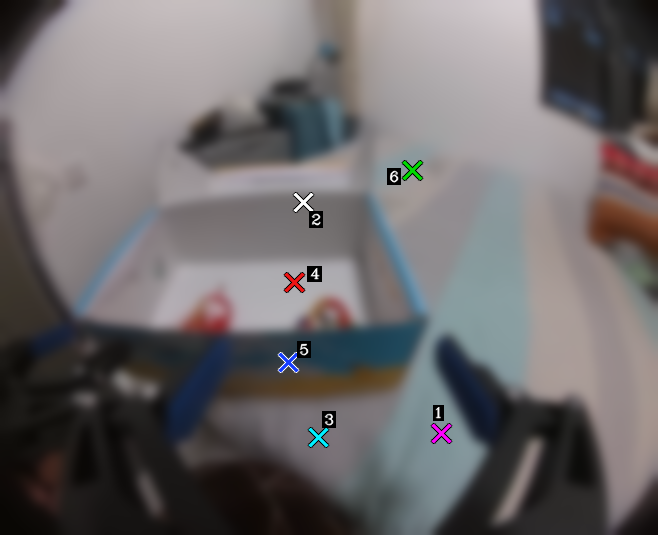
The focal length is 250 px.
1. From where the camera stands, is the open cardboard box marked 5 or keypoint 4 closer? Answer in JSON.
{"answer": "open cardboard box marked 5"}
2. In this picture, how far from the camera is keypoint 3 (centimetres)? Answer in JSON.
{"answer_cm": 20.1}
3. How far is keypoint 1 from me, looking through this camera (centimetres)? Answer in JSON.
{"answer_cm": 19.6}
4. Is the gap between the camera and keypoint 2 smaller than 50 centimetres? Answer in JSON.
{"answer": true}
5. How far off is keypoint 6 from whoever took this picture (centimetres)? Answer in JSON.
{"answer_cm": 90.6}
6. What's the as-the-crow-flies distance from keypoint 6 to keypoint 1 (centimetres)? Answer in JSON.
{"answer_cm": 91.4}
